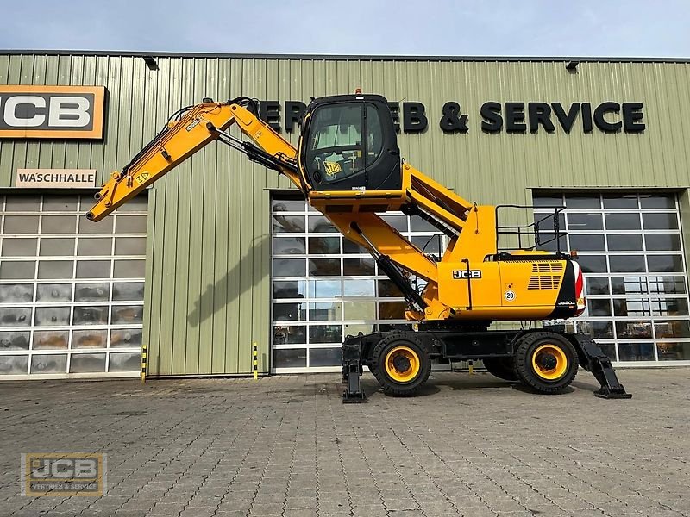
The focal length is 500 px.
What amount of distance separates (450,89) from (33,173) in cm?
1147

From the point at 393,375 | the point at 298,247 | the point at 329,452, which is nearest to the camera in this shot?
the point at 329,452

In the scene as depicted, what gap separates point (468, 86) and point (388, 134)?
698 cm

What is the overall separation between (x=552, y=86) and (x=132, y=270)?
12.7 meters

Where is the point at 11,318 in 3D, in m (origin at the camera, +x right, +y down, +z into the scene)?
(-8.71, 1.57, 13.04)

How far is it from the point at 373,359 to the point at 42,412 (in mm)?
5289

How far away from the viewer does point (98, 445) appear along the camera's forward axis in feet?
17.9

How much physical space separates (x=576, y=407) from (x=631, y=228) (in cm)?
881

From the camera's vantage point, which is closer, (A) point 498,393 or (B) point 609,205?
(A) point 498,393

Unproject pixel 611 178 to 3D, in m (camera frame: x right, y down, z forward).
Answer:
(7.39, -2.21, 13.85)

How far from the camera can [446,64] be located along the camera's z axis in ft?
46.3

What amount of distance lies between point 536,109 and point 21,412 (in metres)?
13.8

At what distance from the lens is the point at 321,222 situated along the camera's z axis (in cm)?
1353

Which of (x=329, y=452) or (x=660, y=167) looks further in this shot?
(x=660, y=167)

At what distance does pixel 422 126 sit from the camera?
13.7m

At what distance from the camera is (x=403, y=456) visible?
4812 millimetres

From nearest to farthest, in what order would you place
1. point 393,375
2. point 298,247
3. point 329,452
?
point 329,452 → point 393,375 → point 298,247

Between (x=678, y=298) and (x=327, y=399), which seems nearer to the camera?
(x=327, y=399)

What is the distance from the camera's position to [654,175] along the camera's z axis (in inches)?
550

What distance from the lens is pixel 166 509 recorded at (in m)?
3.53

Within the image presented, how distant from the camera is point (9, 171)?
43.1 feet

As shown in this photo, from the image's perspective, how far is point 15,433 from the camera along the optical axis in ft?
20.3

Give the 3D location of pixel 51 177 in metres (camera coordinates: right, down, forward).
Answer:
(-7.72, -2.14, 13.12)
